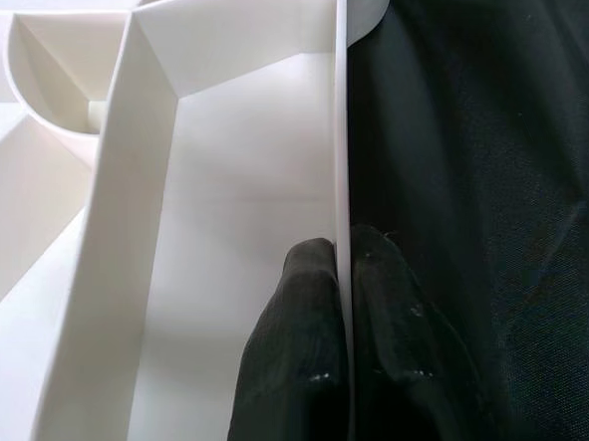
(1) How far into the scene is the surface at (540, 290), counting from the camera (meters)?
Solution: 0.156 meters
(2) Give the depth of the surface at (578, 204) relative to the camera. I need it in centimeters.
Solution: 16.8 centimeters
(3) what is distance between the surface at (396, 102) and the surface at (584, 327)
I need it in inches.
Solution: 5.0 inches
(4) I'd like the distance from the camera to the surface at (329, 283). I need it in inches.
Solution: 2.7 inches
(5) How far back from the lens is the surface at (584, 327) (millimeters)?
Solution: 149 millimeters
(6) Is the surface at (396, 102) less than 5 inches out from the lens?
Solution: No
